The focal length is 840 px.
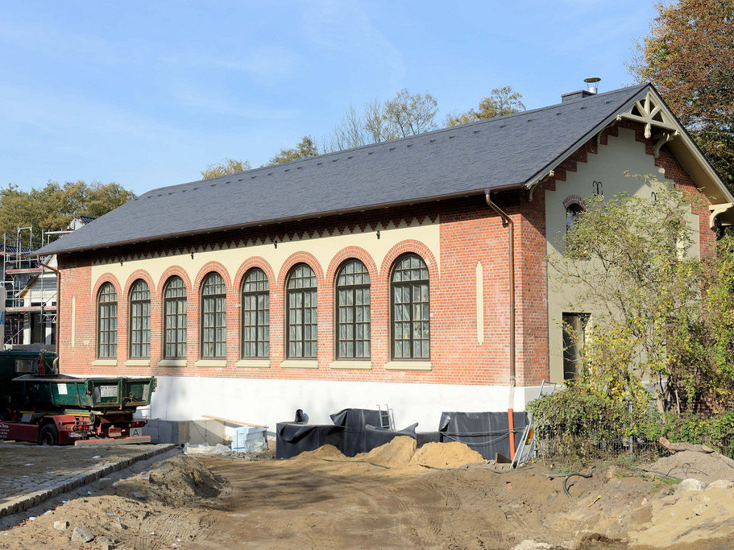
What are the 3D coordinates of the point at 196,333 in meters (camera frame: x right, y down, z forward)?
(-5.09, 1.75, 25.06)

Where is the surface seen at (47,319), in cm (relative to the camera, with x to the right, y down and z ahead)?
(-2162, 300, 5686)

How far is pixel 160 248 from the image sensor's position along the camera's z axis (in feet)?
85.7

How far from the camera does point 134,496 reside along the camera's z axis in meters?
12.6

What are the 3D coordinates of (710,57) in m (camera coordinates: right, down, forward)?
(12.80, -8.11, 31.70)

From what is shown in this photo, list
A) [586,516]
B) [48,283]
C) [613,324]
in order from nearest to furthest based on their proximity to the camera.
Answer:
[586,516] < [613,324] < [48,283]

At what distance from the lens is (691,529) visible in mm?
9956

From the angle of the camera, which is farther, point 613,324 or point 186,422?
point 186,422

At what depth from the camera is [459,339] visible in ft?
61.3

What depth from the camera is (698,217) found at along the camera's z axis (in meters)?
23.0

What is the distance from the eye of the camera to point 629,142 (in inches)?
833

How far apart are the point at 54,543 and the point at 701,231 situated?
19.0 meters

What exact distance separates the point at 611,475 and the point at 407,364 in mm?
7263

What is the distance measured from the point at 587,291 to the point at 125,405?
36.6 ft

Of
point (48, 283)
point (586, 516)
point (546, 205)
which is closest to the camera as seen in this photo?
point (586, 516)

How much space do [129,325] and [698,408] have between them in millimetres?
18190

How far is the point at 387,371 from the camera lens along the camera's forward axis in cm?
2001

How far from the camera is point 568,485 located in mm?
13336

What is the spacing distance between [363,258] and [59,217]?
58498 mm

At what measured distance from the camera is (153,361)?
26.1 metres

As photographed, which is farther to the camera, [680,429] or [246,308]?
[246,308]

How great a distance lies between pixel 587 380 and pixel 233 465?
8495 millimetres
